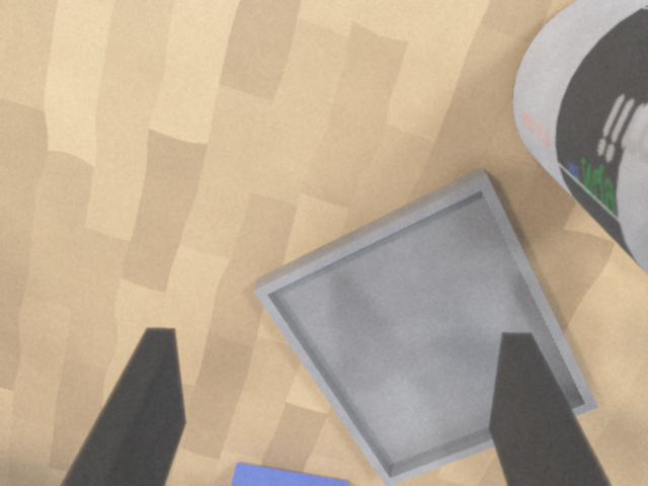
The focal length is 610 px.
With respect to the fingers, pixel 562,132 is located on the right.
Straight-line range from the fingertips to the tray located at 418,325: 14 cm.
Only counting the approach direction, pixel 388,370 is forward of the fingertip plane by 12 cm.
From the lens, pixel 562,132 is about 16 cm away.
Taken left-right from the claw, pixel 388,370 is located 2 cm right.
For the fingertips to be even with pixel 236,326, the arm must advance 12 cm.
